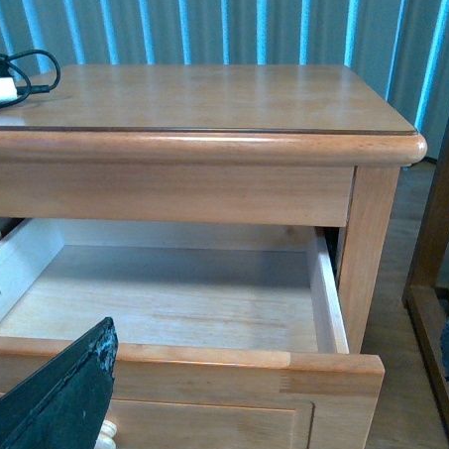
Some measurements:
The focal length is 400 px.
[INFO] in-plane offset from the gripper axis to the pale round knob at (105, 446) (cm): left: 9.8 / down: 18.2
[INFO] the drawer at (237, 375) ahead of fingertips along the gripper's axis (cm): 9.1
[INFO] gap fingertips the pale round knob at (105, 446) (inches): 8.8
